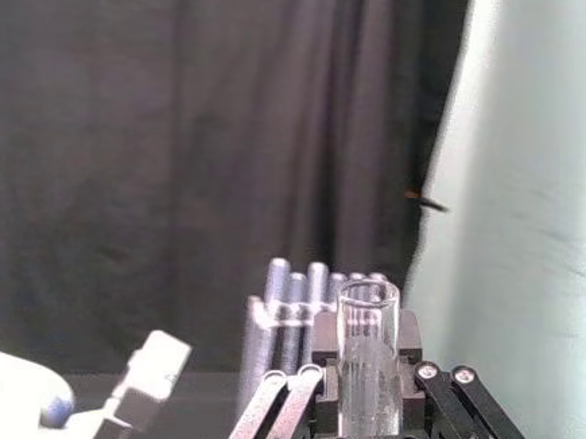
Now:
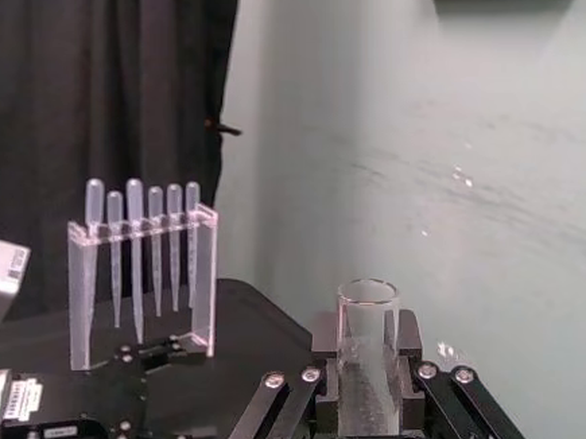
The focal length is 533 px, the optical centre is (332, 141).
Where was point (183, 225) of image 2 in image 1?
hidden
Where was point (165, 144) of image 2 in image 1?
[363, 217]
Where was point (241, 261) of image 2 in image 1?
[430, 344]
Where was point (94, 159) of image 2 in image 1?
[298, 219]
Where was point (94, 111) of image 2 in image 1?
[304, 173]
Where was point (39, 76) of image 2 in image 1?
[263, 134]
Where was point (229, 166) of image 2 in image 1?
[429, 243]
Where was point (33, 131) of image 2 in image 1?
[250, 184]
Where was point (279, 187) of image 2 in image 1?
[479, 274]
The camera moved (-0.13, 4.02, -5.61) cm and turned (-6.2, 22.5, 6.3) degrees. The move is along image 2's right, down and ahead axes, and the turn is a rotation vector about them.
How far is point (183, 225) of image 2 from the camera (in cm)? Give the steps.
Same point in image 1: hidden, so can't triangulate
Estimated depth ~ 62.2 cm
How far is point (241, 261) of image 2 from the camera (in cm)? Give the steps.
Same point in image 1: (430, 344)
Lens distortion: small
Corrected for the turn = (430, 344) rotated by (6.2, -22.5, -6.3) degrees = (236, 280)
Shift in y = 280 - 261 = 19 px
Pixels from centre = 280 - 141 = 139 px
Depth = (focal length * move down - pixels from centre * move ahead) / shift = (533 * 4.02 - 139 * (-5.61)) / 19 = (2142.66 - (-779.79)) / 19 = 2922.45 / 19 = 153.8 cm
